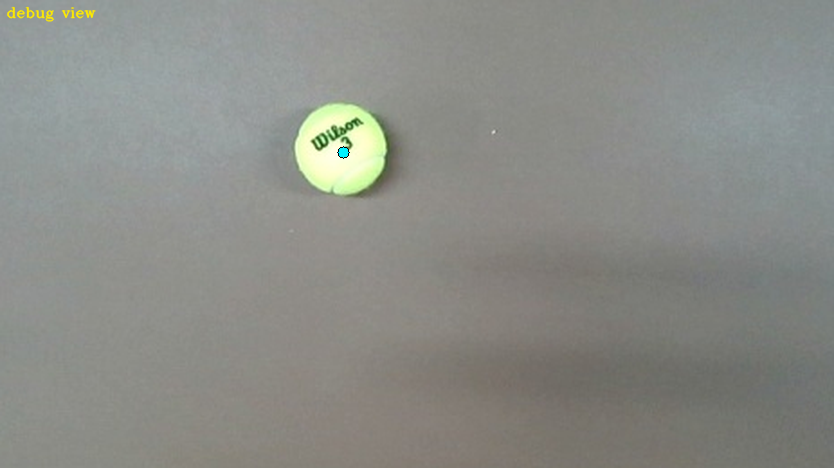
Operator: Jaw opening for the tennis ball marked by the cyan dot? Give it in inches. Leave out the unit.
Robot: 2.7
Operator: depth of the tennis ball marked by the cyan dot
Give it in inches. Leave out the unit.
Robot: 20.1
